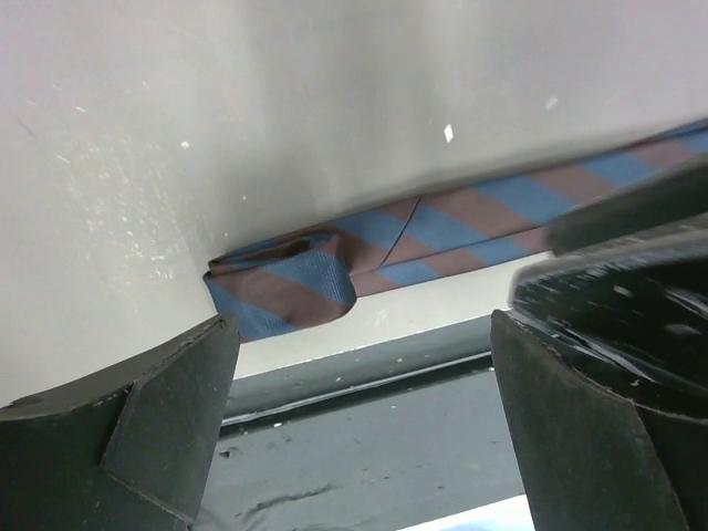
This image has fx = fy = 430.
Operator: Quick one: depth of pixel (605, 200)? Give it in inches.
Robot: Roughly 4.3 inches
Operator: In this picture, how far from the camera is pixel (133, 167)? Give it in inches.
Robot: Roughly 8.9 inches
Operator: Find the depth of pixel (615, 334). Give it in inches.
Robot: Roughly 3.7 inches
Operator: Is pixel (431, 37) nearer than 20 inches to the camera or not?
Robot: Yes
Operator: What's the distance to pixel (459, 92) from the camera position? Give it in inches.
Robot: Roughly 9.3 inches
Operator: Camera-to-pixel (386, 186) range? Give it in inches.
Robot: Roughly 9.7 inches
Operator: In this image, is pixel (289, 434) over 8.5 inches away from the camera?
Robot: Yes
